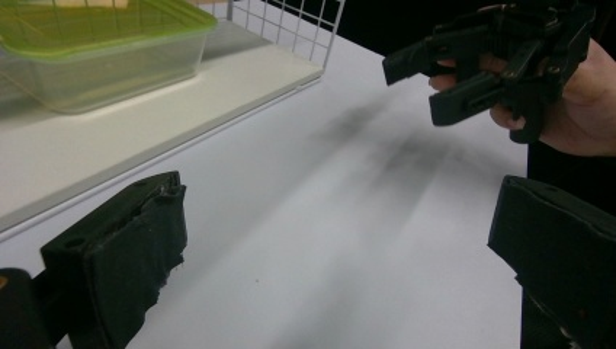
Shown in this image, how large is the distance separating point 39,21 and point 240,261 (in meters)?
0.257

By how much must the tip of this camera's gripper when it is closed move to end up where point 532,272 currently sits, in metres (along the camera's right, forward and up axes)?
(0.046, -0.036, -0.017)

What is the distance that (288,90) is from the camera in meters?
0.336

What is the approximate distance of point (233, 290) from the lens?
0.549ft

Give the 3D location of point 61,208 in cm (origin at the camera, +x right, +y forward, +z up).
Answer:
(-13.7, 17.3, -1.9)

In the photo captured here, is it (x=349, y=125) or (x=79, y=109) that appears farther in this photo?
(x=349, y=125)

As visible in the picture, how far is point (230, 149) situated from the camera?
25.1 cm

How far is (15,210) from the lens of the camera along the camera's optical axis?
0.155 metres

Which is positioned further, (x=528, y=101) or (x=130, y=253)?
(x=528, y=101)

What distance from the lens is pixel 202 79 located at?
0.292 m

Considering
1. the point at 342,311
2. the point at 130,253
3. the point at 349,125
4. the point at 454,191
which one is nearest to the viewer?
the point at 130,253

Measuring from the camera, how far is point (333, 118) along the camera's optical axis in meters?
0.327

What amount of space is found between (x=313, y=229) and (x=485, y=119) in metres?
0.341

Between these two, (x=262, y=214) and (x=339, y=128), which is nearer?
(x=262, y=214)

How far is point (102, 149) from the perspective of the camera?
19.9 centimetres

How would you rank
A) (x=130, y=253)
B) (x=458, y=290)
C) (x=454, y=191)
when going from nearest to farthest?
(x=130, y=253) → (x=458, y=290) → (x=454, y=191)

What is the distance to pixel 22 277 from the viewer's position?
5.2 centimetres

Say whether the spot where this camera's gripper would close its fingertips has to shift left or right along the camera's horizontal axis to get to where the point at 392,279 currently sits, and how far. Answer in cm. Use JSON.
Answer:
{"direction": "right", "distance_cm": 4.4}

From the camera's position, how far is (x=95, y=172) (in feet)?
0.604

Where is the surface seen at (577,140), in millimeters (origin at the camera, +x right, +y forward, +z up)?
(224, 260, 29)

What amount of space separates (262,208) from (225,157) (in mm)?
56

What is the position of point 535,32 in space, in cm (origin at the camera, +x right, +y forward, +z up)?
(15.3, 21.0, 9.5)

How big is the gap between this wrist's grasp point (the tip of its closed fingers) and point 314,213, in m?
0.111

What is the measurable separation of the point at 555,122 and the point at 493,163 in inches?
3.38

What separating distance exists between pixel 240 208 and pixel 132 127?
0.097 m

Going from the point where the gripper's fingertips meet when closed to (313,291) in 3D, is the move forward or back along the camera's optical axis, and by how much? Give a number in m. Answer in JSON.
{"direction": "forward", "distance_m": 0.065}

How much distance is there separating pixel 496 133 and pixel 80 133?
0.443 meters
